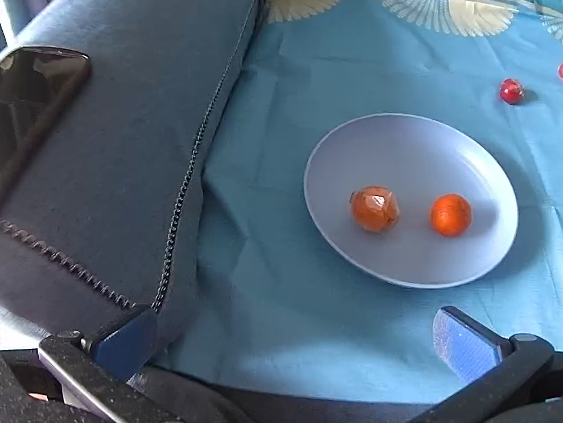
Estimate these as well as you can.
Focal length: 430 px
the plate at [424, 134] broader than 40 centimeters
no
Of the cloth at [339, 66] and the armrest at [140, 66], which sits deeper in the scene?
The cloth, by depth.
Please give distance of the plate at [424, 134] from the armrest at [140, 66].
28.0 centimeters
